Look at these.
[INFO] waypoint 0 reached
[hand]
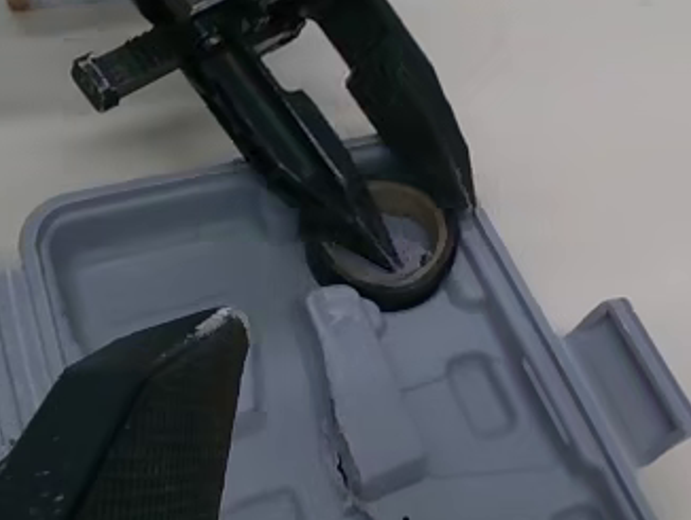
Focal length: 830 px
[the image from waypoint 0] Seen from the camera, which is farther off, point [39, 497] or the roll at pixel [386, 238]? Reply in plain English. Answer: Farther: the roll at pixel [386, 238]
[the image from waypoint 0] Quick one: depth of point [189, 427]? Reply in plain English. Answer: Close to 0.085 metres.
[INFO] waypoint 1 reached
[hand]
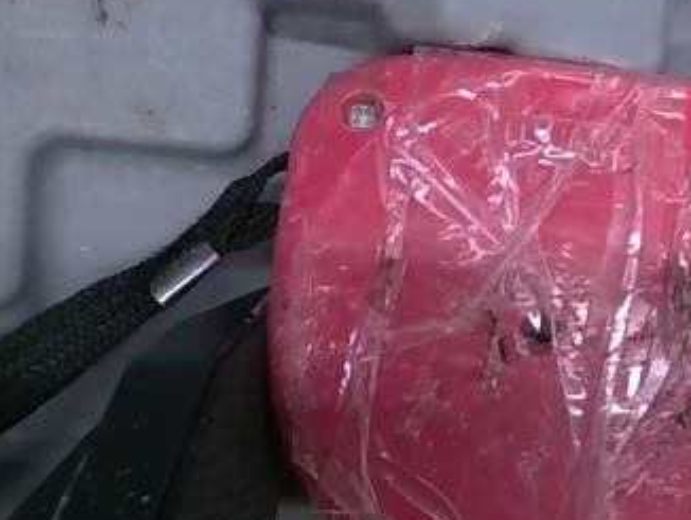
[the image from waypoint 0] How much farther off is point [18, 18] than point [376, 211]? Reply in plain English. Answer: 0.066 metres, approximately.
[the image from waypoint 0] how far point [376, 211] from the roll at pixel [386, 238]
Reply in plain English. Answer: approx 0.008 metres
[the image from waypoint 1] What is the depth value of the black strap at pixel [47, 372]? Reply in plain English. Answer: Approximately 0.093 metres.
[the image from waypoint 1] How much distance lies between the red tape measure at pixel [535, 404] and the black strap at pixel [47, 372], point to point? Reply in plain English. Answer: Around 0.052 metres.
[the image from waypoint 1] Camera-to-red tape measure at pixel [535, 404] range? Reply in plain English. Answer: Estimated at 0.080 metres.
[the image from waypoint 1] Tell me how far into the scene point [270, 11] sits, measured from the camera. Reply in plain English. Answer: It's about 0.094 metres away.
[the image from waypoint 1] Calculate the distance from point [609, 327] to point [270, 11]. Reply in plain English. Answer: About 0.050 metres, straight-line.
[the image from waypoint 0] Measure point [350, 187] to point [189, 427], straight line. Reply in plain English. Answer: Roughly 0.136 metres in a straight line.
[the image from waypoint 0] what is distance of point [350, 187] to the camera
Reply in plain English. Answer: Around 0.216 metres.
